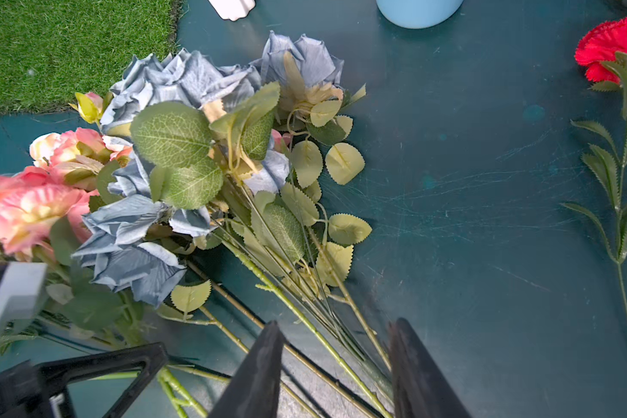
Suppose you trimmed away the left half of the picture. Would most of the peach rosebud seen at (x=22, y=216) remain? no
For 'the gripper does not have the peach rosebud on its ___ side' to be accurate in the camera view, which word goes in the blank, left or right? right
